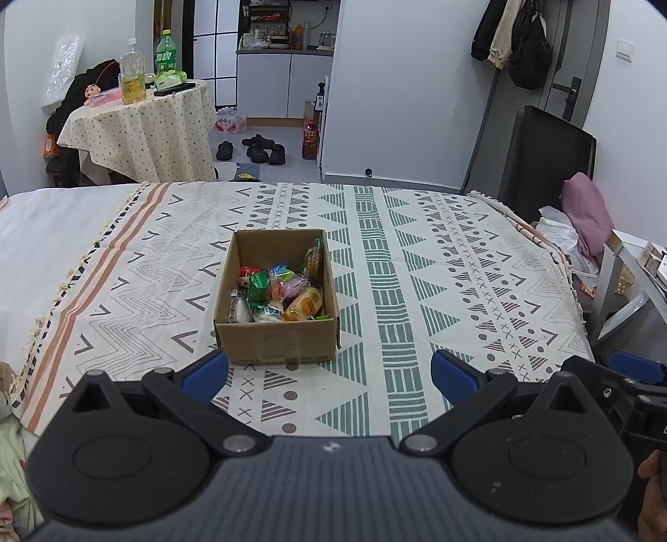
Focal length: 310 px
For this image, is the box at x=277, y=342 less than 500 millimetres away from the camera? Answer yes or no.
yes
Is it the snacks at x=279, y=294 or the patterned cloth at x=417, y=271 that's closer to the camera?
That's the snacks.
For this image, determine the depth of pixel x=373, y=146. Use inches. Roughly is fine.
That's 67 inches.
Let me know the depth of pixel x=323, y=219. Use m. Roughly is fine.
That's 0.72 metres.
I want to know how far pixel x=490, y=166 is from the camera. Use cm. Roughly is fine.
Around 153 centimetres.
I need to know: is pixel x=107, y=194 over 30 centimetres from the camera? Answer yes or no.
yes
